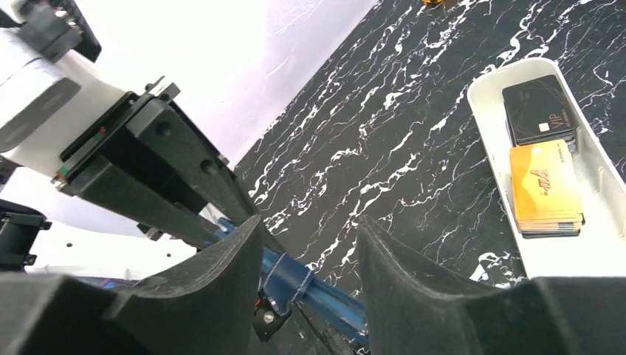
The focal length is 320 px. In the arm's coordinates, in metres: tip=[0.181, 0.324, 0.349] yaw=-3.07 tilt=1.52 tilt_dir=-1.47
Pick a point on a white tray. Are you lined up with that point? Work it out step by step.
White tray: at (587, 254)
Where the gripper would land, going straight down: (458, 336)
Gap right in the picture ≈ 0.156 m
Gap up in the picture ≈ 0.063 m
Picture right, in the arm's axes = (cos(yaw), sin(yaw)) = (cos(-3.07), sin(-3.07)) = (-0.997, -0.072)
Picture up, in the arm's axes = (-sin(yaw), cos(yaw)) = (0.072, -0.997)
Move = gap right * picture right + gap up * picture up = 0.156 * (-0.997, -0.072) + 0.063 * (0.072, -0.997) = (-0.151, -0.074) m
Target = tip + move = (0.181, 0.324) + (-0.151, -0.074) = (0.030, 0.250) m
Length of the move = sqrt((-0.151)^2 + (-0.074)^2) = 0.168 m
Lined up (within 0.02 m)? 0.168 >= 0.02, so no
